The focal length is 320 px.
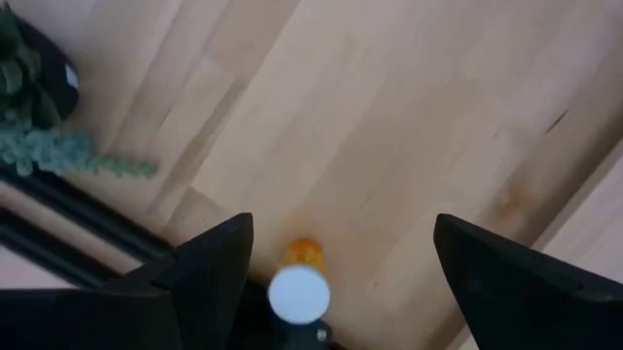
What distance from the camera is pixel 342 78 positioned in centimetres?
26.9

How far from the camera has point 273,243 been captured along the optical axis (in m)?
0.30

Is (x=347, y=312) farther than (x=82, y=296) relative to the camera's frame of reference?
Yes

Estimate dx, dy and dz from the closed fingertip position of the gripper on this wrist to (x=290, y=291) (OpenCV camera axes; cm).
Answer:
(-2.8, 6.5, 12.5)

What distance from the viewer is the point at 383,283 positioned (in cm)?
30.3

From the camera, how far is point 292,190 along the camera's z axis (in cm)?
28.7

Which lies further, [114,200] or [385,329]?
[385,329]

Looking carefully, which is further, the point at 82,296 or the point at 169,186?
the point at 169,186

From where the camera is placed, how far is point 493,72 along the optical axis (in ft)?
0.87

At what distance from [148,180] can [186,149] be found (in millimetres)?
47

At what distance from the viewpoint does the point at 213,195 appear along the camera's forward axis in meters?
0.29

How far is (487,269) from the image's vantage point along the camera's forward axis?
0.08 m

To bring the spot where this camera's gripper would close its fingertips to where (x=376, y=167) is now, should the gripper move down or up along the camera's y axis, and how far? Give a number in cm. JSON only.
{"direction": "up", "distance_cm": 2.8}

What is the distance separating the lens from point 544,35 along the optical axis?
259 mm

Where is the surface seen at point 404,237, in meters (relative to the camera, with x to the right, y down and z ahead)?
(0.084, 0.056, 0.294)

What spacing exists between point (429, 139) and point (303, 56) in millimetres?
131

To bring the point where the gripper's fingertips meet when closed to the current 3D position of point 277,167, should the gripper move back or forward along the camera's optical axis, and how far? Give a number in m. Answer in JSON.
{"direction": "forward", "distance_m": 0.174}

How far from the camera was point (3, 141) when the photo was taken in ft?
0.69

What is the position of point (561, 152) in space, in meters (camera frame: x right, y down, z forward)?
(0.219, -0.023, 0.277)

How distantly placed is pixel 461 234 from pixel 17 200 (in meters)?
0.37

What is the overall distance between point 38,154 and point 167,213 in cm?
10.5

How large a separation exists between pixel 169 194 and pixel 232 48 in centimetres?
14.3

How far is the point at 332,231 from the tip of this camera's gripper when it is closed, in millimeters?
188

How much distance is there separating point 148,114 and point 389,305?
287 millimetres

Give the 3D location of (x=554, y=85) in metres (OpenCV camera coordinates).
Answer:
(0.205, -0.080, 0.266)

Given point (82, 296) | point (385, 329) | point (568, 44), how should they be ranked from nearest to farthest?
point (82, 296), point (568, 44), point (385, 329)

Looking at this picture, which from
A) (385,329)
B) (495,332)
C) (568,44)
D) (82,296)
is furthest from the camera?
(385,329)
